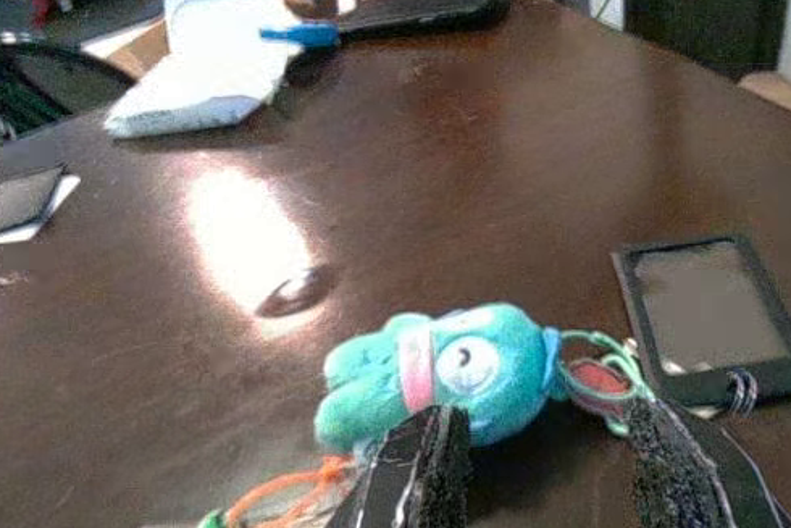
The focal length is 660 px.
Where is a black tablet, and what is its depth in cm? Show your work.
Pixel: (720, 343)
Opposite edges: (638, 343), (780, 300)
Size in pixels = √((780 − 638)² + (343 − 300)²) = 148 px
Physical size ≈ 6.1 cm
Distance from the camera = focal length × physical size / size in pixels = 660 × 6.1 / 148 = 27.2 cm
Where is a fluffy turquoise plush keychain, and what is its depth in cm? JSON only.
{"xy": [485, 359], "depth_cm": 23.4}
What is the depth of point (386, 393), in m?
0.240
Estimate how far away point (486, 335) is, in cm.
23.8
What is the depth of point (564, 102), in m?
0.453
